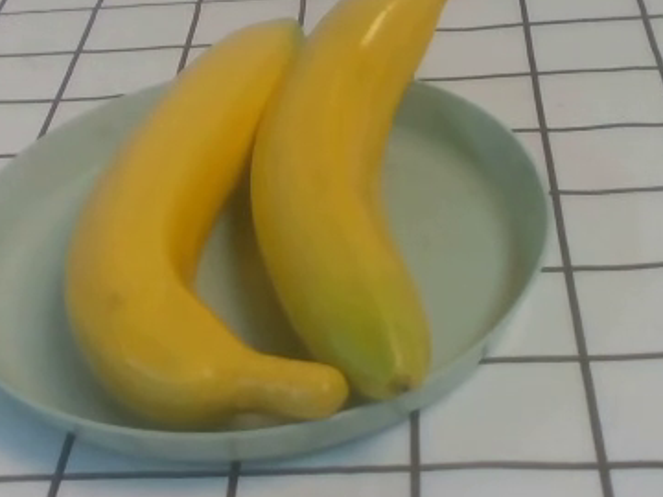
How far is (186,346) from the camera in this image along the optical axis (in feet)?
0.971

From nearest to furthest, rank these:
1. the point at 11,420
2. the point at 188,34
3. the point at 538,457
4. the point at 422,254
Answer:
1. the point at 538,457
2. the point at 11,420
3. the point at 422,254
4. the point at 188,34

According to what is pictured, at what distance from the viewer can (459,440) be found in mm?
301

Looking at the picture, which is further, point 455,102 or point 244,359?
point 455,102

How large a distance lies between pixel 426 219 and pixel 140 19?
21.1 cm

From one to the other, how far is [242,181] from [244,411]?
109 mm

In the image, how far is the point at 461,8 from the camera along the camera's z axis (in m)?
0.503

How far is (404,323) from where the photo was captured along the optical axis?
0.295 metres

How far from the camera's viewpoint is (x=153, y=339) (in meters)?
0.298

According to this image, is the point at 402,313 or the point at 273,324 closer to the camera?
the point at 402,313

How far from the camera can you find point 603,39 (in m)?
0.470

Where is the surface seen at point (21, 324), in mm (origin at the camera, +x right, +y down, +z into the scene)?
(-97, 24, 351)

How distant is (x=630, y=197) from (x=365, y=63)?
0.332 ft

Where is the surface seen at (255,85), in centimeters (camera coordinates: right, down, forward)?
(-2.6, -5.6, 38.5)

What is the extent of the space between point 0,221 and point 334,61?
124 mm

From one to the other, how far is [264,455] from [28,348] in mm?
93

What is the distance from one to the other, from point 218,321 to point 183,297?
0.039 ft

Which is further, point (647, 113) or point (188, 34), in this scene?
point (188, 34)

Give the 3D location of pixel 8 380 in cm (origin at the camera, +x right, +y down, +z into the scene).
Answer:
(-9.3, 3.8, 32.3)

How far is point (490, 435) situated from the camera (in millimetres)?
301

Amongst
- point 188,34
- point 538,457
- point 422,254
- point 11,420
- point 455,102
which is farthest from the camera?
point 188,34

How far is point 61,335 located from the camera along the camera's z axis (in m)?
0.346

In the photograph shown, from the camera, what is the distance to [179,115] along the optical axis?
0.373m
